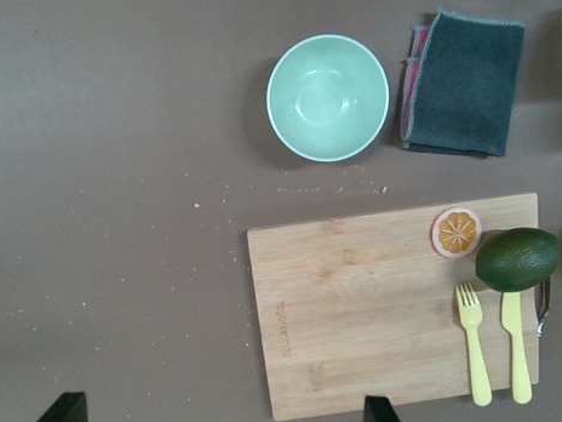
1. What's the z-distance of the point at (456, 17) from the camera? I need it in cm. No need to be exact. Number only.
50
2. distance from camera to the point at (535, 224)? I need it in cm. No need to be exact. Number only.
54
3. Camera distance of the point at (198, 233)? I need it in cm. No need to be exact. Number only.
53
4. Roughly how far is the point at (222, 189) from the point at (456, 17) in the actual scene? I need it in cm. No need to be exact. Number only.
30
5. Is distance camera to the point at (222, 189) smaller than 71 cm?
Yes
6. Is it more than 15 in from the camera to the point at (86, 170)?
Yes
